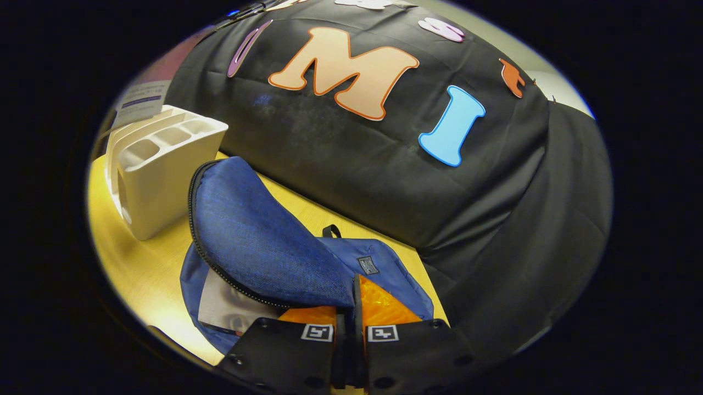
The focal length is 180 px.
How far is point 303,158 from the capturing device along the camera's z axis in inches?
20.72

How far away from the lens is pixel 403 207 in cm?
59.2

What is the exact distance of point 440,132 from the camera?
18.52 inches

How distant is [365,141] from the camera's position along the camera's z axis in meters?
0.493

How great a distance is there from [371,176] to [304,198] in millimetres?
243

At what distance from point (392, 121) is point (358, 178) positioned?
22.7cm

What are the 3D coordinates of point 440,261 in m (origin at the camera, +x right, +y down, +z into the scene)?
(0.427, 0.329, 0.736)

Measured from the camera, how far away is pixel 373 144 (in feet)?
1.629

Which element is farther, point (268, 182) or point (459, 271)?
point (459, 271)

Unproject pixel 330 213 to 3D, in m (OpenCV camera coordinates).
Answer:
(-0.077, 0.042, 0.599)

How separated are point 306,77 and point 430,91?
38.8cm

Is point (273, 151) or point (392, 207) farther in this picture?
point (392, 207)

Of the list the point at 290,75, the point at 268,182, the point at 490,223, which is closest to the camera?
the point at 290,75

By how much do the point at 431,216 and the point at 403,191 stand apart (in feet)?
0.554

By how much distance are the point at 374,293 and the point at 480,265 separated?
2.857ft

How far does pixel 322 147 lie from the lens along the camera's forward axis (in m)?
0.507

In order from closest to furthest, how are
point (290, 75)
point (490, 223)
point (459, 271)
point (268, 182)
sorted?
1. point (290, 75)
2. point (268, 182)
3. point (490, 223)
4. point (459, 271)

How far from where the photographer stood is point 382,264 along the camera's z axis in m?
0.309

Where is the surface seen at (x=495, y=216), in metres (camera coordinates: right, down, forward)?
(0.655, 0.073, 0.611)

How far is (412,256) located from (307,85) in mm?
753

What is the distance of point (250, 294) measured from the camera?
0.087 meters

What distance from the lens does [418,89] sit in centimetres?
41.0

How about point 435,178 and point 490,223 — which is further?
point 490,223
